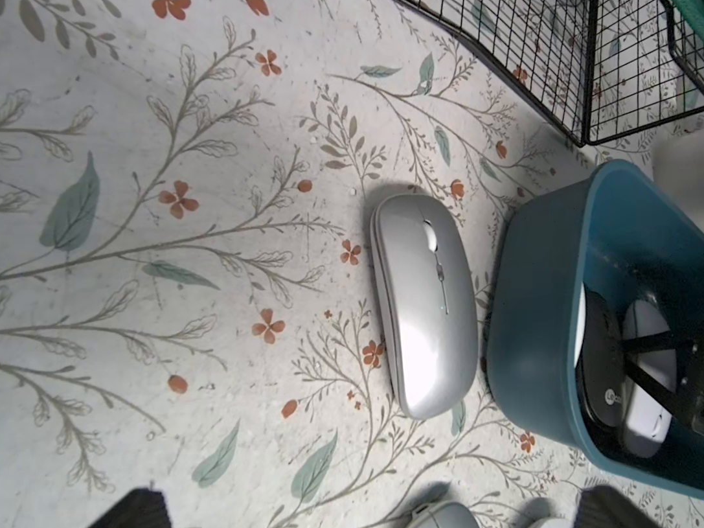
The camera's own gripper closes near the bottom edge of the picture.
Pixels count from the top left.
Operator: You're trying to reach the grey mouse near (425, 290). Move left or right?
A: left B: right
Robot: B
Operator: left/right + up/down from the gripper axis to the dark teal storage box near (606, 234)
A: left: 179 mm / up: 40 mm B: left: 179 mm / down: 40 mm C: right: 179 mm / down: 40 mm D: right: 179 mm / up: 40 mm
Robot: C
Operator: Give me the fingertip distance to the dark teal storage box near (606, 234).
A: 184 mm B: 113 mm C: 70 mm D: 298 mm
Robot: D
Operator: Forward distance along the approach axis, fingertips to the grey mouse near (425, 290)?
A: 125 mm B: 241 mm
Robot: A
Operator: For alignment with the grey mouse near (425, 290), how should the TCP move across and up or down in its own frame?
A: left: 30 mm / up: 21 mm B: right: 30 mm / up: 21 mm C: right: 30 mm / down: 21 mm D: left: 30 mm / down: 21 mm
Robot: C
